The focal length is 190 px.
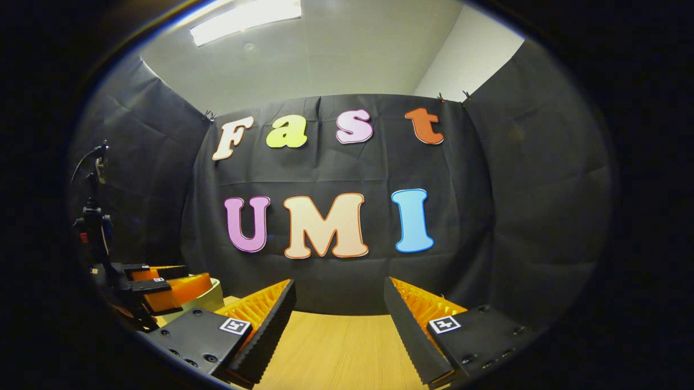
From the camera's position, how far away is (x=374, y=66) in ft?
6.813

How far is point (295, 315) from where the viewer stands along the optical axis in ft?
2.198

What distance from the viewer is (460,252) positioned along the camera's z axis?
703 millimetres

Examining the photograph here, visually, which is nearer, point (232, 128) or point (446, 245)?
point (446, 245)

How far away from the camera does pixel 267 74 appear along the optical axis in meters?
2.052

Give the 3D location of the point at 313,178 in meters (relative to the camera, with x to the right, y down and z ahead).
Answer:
(-0.161, -0.092, 0.860)

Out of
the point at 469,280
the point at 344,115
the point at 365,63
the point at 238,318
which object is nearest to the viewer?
the point at 238,318

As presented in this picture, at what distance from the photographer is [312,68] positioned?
209.4 cm

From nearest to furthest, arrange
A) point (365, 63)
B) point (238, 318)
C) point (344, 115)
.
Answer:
point (238, 318), point (344, 115), point (365, 63)

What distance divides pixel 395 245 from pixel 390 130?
0.677 m

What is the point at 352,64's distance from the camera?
6.732 feet

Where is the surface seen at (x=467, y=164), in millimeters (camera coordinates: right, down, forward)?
(655, -192, 811)

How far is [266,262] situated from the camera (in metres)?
0.760

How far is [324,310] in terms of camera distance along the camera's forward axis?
2.293 ft

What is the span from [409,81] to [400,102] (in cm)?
216.9

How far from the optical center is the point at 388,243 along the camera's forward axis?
750mm

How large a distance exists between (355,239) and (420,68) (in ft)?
9.805

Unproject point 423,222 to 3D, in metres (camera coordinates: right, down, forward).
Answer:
(0.348, 0.140, 0.761)

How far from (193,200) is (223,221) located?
1.161 ft

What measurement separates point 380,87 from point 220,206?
308.9 cm

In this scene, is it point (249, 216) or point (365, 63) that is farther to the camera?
point (365, 63)

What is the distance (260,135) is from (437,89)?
206.4 centimetres

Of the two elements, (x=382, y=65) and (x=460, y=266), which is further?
(x=382, y=65)
